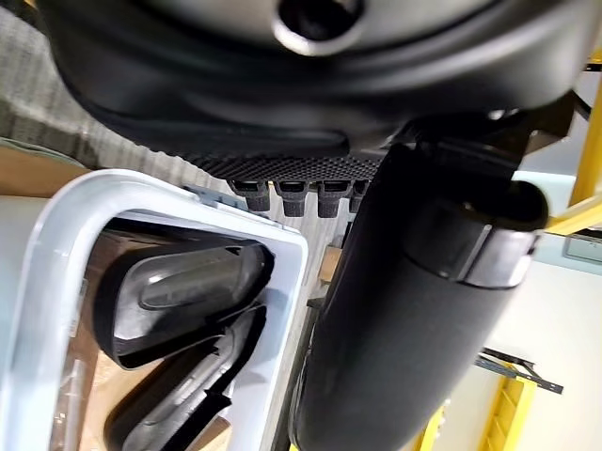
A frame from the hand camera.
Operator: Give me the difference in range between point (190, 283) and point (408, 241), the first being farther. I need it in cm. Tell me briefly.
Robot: 31.3 centimetres more distance.
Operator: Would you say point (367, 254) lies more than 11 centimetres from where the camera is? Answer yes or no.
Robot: No
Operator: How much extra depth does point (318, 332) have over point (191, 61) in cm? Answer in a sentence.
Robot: Depth difference is 5.5 centimetres.
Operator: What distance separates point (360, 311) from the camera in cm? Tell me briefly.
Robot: Somewhere near 7.9 centimetres.
